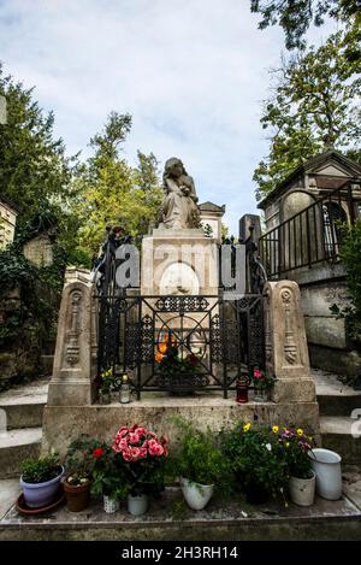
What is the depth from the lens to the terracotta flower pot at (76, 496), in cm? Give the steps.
Edge pixels: (76, 484), (76, 512)
True size parallel to the image plane ≈ 22.9 cm
Size in the image = 512 - 484 = 28 px
Focal length ≈ 280 px
Distance from the camera = focal length * true size / size in the image = 280 * 22.9 / 28 = 229.0 cm
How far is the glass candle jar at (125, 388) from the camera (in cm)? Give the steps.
Edge pixels: (125, 373), (125, 403)
True size parallel to the image plane ≈ 32.4 cm
Size in the image = 403 - 373 = 30 px
Distance from the camera = focal length * true size / size in the image = 280 * 32.4 / 30 = 302.4 cm
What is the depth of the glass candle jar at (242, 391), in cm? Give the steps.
Edge pixels: (242, 376), (241, 403)
True size parallel to the image plane ≈ 29.6 cm
Size in the image = sqrt((242 - 241)^2 + (403 - 376)^2) = 27 px
Distance from the camera = focal length * true size / size in the image = 280 * 29.6 / 27 = 307.0 cm
